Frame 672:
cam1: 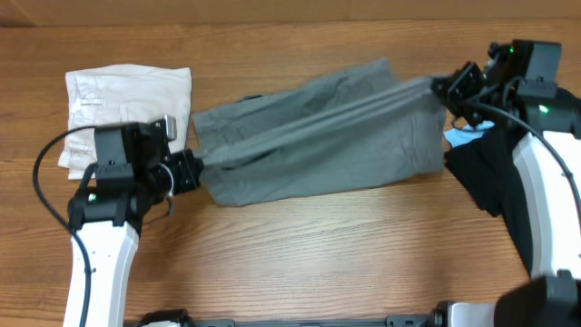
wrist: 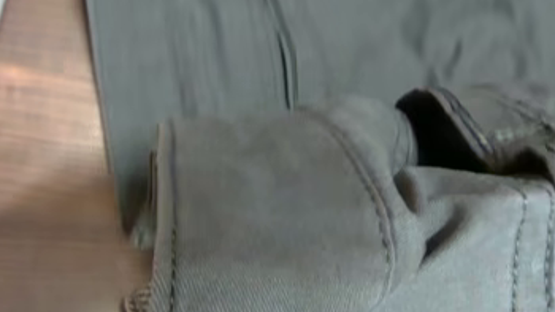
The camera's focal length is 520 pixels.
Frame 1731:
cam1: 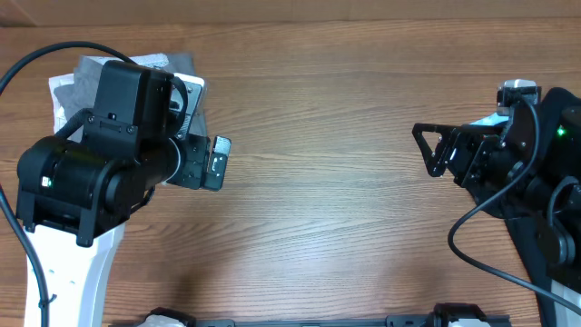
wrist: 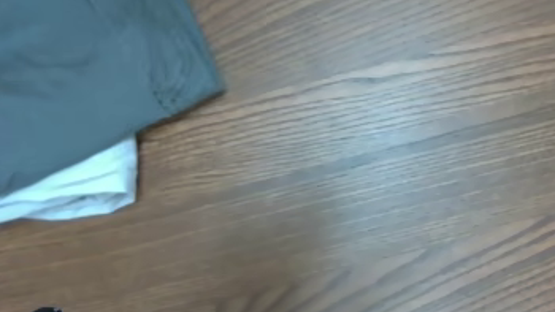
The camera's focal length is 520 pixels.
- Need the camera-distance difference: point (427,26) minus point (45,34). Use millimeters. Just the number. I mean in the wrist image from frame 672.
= 89
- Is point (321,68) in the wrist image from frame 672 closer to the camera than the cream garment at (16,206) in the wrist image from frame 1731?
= Yes.
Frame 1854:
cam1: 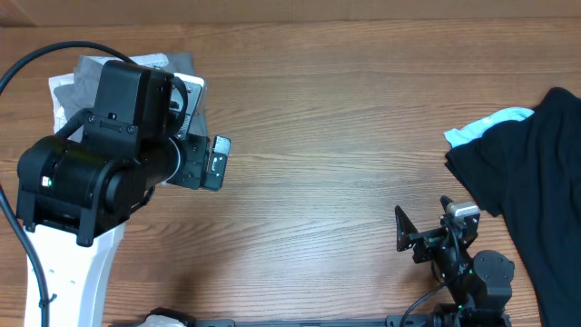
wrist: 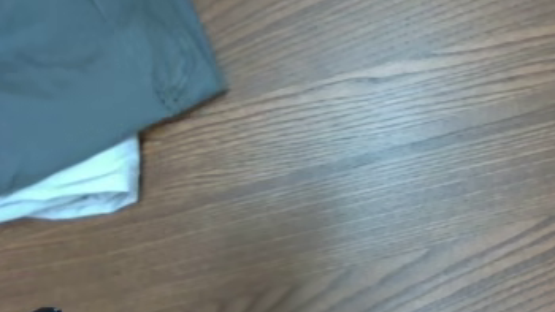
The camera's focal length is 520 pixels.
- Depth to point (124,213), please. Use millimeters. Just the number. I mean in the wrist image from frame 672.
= 258
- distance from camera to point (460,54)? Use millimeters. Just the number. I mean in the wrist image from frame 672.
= 350
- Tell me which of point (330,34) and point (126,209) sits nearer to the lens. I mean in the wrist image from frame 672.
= point (126,209)
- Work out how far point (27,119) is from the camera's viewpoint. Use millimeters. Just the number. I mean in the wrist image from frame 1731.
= 397
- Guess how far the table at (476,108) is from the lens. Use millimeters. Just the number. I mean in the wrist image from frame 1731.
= 437
